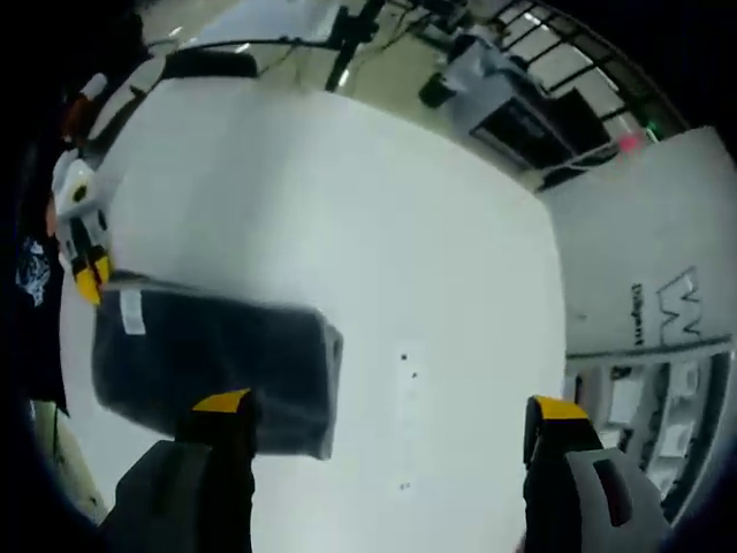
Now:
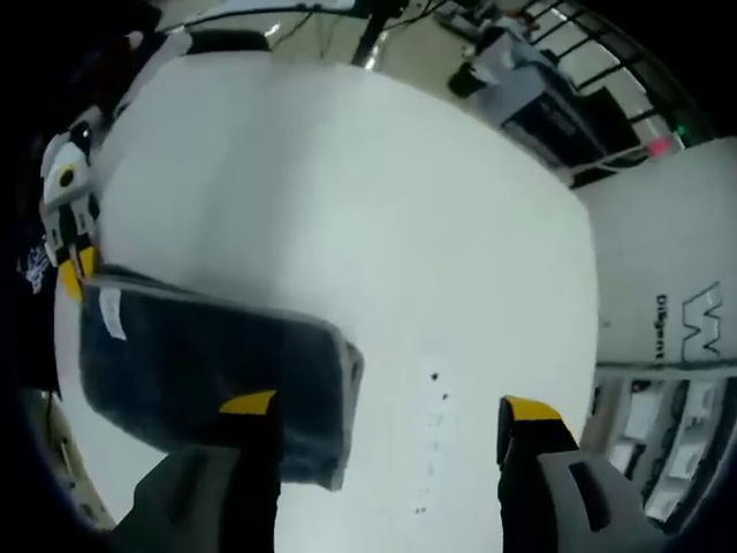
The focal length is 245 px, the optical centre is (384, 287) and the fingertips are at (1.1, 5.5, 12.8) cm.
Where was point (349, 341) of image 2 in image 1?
[329, 323]
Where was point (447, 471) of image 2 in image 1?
[425, 446]
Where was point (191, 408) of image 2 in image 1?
[193, 394]
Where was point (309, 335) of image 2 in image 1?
[294, 316]
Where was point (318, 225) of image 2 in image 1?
[296, 230]
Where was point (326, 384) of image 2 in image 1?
[312, 361]
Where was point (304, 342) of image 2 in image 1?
[291, 322]
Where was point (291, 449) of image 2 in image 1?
[284, 421]
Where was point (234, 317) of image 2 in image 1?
[238, 308]
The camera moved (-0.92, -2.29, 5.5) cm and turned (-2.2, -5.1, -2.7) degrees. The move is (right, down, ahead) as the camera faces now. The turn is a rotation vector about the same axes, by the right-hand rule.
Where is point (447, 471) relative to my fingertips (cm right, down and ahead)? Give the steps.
Match in image 1: (425, 446)
Lens distortion: too large to triangulate
Depth by eye ≈ 26.9 cm
Right of the camera ≈ 9.0 cm
Down from the camera ≈ 26.6 cm
Offset = (right, down, depth) − fingertips = (9.0, 26.6, 26.9) − (1.1, 5.5, 12.8) = (7.9, 21.1, 14.1) cm
Between the fingers? no
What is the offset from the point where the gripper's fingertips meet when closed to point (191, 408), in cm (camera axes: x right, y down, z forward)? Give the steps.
Match in image 1: (193, 394)
Lens distortion: too large to triangulate
Depth by eye ≈ 14.6 cm
Right of the camera ≈ -17.3 cm
Down from the camera ≈ 10.8 cm
Offset = (right, down, depth) − fingertips = (-17.3, 10.8, 14.6) − (1.1, 5.5, 12.8) = (-18.4, 5.3, 1.8) cm
Between the fingers? no
